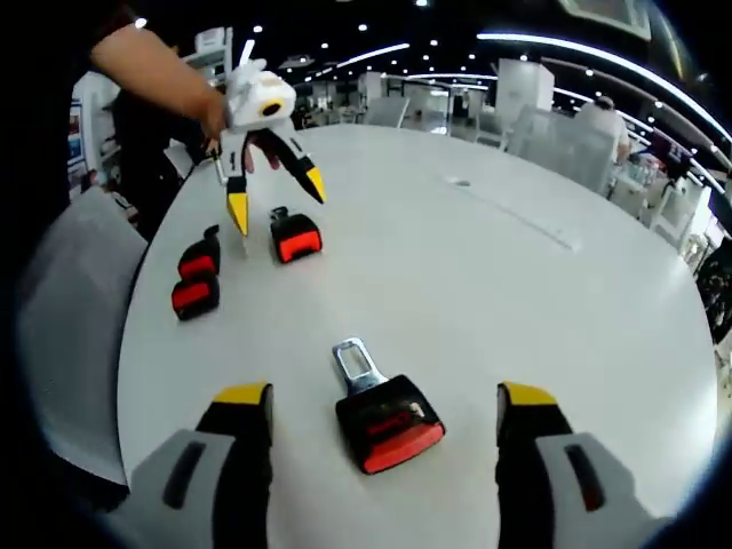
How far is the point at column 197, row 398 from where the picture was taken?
Roughly 13.2 centimeters from the viewpoint.
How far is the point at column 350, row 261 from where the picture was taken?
Roughly 25.2 centimeters from the viewpoint.
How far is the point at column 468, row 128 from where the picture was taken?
Roughly 438.9 centimeters from the viewpoint.
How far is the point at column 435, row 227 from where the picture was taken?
Roughly 30.6 centimeters from the viewpoint.
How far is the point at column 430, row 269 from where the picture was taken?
Roughly 24.1 centimeters from the viewpoint.
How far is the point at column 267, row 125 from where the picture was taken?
Roughly 22.1 centimeters from the viewpoint.
